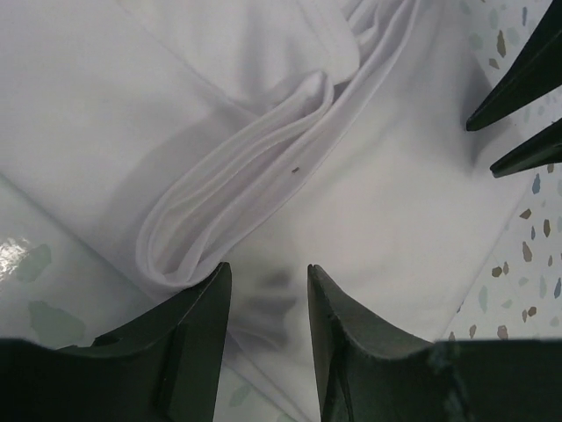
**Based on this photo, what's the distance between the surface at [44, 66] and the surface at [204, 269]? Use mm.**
95 millimetres

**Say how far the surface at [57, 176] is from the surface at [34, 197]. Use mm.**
10 millimetres

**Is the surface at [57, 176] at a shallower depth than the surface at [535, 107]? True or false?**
True

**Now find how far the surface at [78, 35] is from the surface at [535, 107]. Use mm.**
336 millimetres

